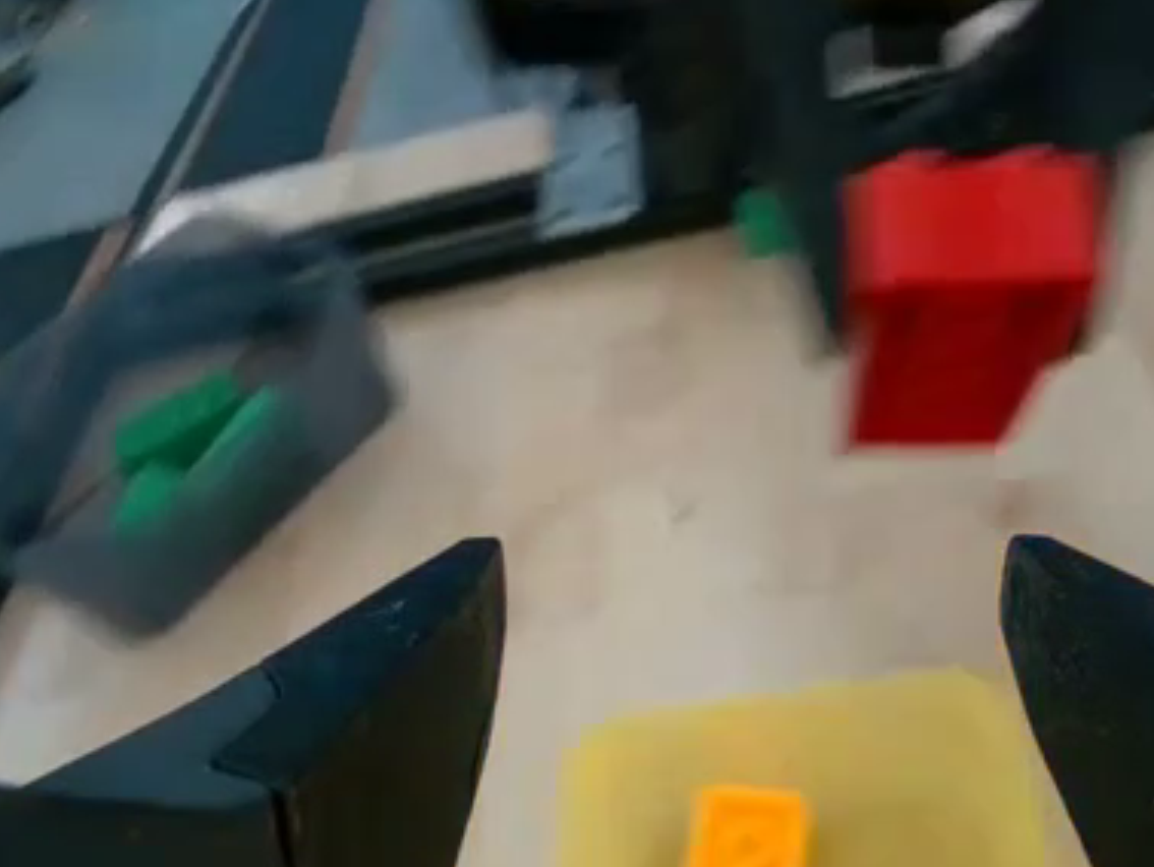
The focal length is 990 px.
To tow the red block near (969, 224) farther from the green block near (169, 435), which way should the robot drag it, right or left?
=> Right.
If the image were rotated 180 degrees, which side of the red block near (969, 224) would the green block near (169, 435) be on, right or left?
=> Right.
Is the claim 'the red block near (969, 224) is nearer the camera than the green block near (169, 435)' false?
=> No.
